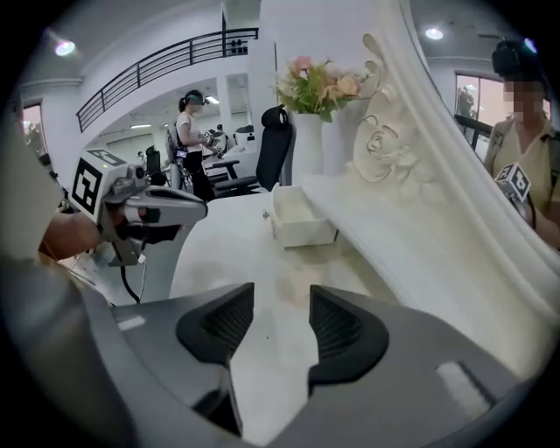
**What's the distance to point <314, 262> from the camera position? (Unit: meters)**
Roughly 0.222 meters from the viewpoint.

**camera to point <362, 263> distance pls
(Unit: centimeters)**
The camera is 21.2 centimeters from point <362, 263>.

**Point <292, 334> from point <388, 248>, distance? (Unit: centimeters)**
Around 15.7 centimeters, point to point.

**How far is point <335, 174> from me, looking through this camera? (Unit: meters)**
Somewhere near 0.334 meters.

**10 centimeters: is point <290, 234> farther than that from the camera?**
Yes.

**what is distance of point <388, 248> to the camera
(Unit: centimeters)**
12.8 centimeters from the camera.

